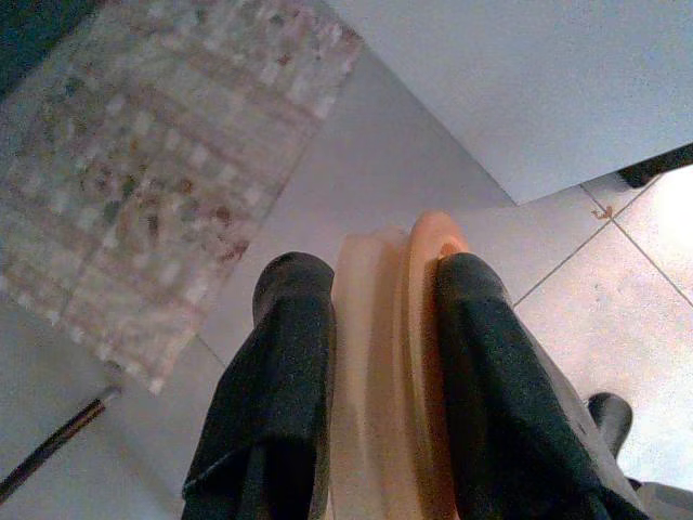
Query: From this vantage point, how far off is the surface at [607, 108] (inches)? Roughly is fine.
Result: 13 in.
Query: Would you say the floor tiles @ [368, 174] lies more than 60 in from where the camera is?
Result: Nope.
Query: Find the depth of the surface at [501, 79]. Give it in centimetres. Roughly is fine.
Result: 42 cm.
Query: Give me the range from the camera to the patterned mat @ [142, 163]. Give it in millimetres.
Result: 697 mm.
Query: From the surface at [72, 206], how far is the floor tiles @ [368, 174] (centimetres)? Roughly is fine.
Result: 48 cm.
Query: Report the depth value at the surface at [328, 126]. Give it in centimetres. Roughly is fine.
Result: 67 cm.
